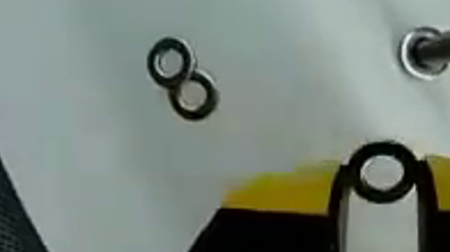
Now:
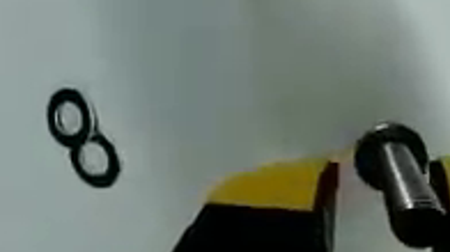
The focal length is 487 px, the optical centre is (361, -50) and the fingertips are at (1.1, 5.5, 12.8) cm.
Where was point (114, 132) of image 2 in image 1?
[212, 70]
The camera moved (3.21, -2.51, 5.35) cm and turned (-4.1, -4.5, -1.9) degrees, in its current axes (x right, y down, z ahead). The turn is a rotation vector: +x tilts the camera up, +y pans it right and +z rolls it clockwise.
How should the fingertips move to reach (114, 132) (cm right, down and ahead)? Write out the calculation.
Same point in image 1: (212, 70)
Lens distortion: too large to triangulate
Depth ~ 12.9 cm
Right of the camera ~ -7.6 cm
Down from the camera ~ 5.7 cm
Offset = (right, down, depth) - fingertips = (-7.6, 5.7, 12.9) - (1.1, 5.5, 12.8) = (-8.7, 0.2, 0.1) cm
Would the fingertips close on that exact spot? no
